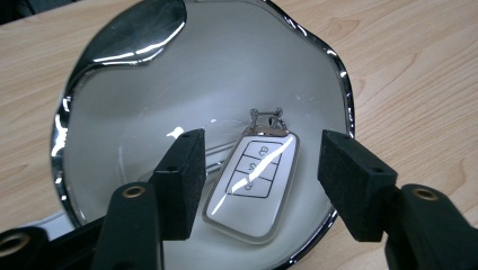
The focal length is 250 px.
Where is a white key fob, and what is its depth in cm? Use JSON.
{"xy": [248, 197], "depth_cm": 13.0}
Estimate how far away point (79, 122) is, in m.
0.08
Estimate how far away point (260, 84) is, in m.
0.15
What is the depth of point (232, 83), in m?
0.15
